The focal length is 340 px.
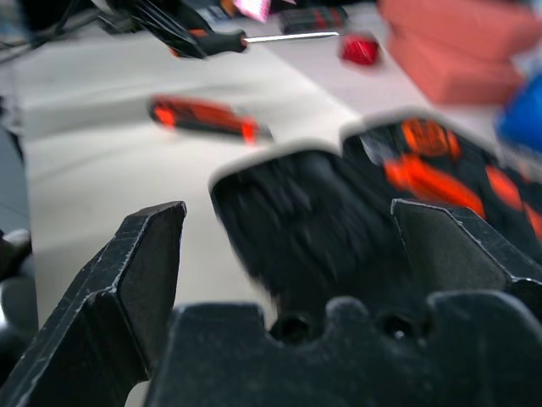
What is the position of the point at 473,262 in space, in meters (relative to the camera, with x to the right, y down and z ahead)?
(0.042, 0.012, 0.067)

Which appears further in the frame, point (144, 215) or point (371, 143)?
point (371, 143)

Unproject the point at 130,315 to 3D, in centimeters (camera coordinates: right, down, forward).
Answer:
(-2.5, 2.1, 6.1)

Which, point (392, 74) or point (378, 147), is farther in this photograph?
point (392, 74)

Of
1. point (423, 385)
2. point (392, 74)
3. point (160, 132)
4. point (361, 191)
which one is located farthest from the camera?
point (392, 74)

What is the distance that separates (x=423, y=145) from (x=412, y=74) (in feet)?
0.79

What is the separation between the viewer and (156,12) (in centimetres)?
27.8

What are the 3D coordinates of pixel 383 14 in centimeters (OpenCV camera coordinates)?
(18.6, -30.1, 53.2)

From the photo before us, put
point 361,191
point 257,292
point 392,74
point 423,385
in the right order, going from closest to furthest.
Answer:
point 423,385
point 257,292
point 361,191
point 392,74

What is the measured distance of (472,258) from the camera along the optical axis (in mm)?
67

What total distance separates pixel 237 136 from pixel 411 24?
1.058ft

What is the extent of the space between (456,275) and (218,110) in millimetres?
360

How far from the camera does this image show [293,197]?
298mm

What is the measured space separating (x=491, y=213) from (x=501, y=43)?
282 mm

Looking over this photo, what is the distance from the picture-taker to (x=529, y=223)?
0.863ft

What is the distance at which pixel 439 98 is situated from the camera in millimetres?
466

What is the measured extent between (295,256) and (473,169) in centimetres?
19.2

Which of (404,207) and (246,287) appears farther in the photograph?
(246,287)

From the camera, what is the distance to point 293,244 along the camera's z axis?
264 mm

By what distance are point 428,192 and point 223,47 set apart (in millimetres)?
230

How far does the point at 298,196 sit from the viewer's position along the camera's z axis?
0.30 m

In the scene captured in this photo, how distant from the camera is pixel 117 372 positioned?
0.199ft

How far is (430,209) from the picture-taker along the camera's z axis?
0.267 ft
